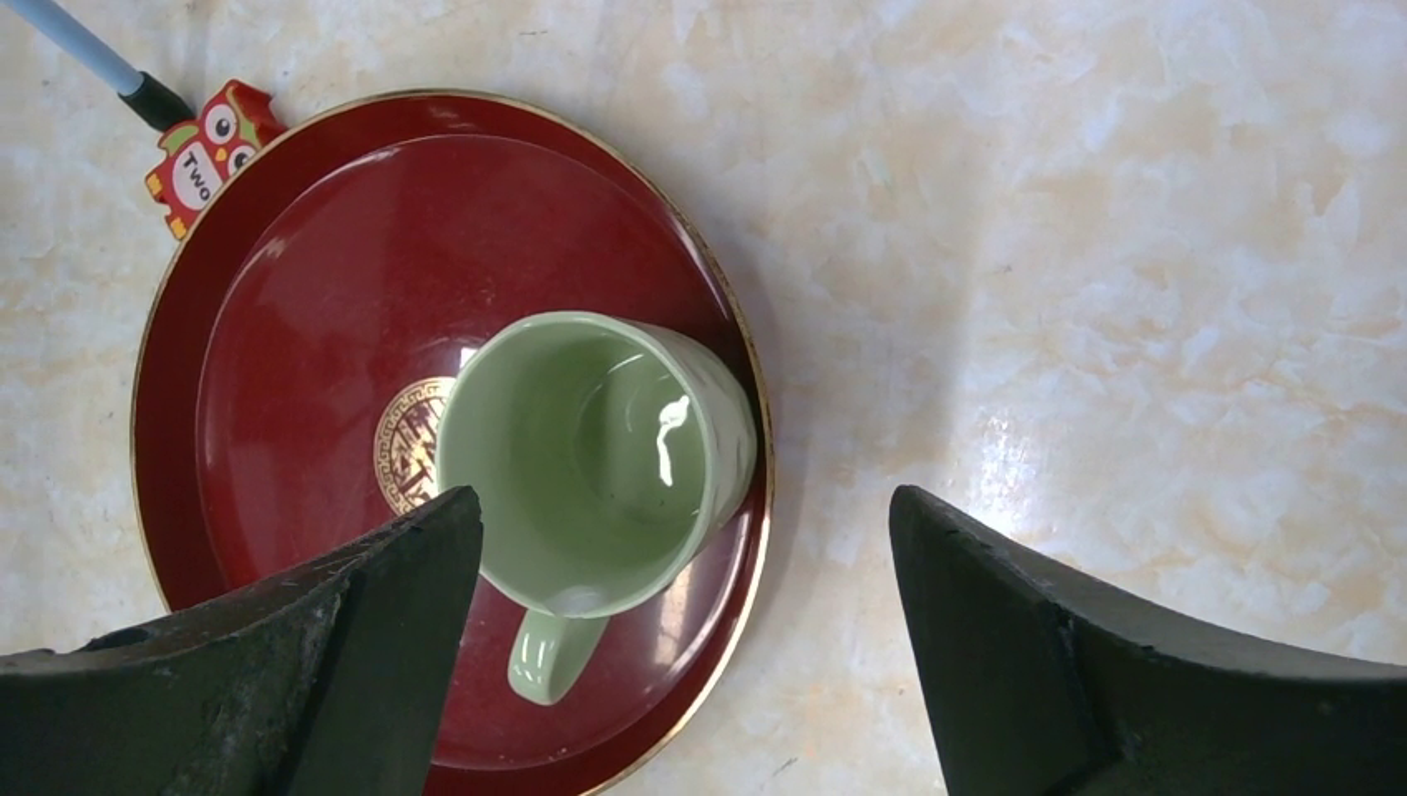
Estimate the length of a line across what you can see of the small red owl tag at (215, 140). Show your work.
True span ~ 7.1 cm
Edge pixels: (159, 201), (262, 91)
Span in the image = sqrt((262 - 159)**2 + (201 - 91)**2) = 151 px
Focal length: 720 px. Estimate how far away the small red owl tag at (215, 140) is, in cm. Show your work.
Depth = focal length * true span / span in the image = 720 * 7.1 / 151 = 33.9 cm
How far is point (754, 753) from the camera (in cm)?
28.9
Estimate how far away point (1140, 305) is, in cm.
24.8
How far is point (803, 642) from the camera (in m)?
0.282
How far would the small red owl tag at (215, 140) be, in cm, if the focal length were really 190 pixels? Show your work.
Depth = focal length * true span / span in the image = 190 * 7.1 / 151 = 8.9 cm
